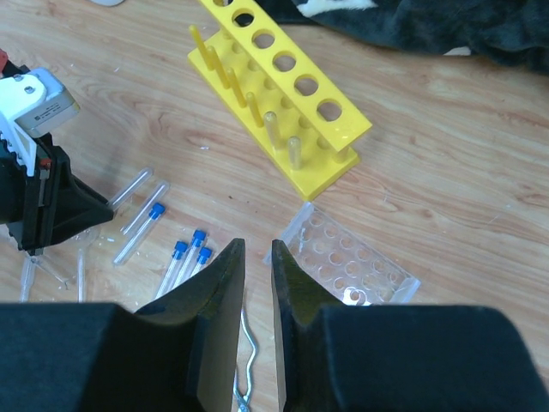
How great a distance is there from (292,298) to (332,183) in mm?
298

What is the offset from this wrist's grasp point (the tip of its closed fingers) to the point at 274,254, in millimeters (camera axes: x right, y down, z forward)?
(7, 0, -22)

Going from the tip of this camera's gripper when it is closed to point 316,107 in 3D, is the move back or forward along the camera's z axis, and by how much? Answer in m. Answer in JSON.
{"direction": "forward", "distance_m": 0.143}

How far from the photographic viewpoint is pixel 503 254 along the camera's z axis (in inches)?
13.33

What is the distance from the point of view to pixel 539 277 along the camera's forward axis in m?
0.331

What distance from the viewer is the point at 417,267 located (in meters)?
0.345

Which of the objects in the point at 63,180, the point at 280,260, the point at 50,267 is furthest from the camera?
the point at 50,267

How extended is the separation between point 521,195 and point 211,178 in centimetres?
33.6

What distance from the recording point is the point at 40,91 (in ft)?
0.778

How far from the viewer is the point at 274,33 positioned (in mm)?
311

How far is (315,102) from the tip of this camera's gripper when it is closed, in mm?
185

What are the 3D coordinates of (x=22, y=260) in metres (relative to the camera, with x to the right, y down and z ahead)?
(-0.295, 0.067, 0.391)

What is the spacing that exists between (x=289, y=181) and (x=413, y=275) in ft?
0.538

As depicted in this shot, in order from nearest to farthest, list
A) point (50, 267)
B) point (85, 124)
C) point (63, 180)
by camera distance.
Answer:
point (63, 180), point (50, 267), point (85, 124)

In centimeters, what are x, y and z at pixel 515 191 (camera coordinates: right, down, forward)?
(25.7, -1.3, 34.9)

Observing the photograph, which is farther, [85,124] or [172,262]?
[85,124]

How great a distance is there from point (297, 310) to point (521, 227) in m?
0.369

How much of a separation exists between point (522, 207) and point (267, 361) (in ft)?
1.021

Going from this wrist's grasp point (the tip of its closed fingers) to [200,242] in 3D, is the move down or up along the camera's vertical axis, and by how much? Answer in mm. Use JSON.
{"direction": "down", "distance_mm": 23}

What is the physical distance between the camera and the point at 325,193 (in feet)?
1.213

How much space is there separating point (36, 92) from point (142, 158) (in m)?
0.166

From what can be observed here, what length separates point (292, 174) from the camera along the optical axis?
1.191ft

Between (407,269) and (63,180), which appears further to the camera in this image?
(407,269)

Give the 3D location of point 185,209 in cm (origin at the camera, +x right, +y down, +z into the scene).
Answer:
(-9.9, 0.6, 38.3)

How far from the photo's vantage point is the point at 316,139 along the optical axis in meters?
0.368

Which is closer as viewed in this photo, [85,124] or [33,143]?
[33,143]

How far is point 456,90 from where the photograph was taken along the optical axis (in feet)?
1.234
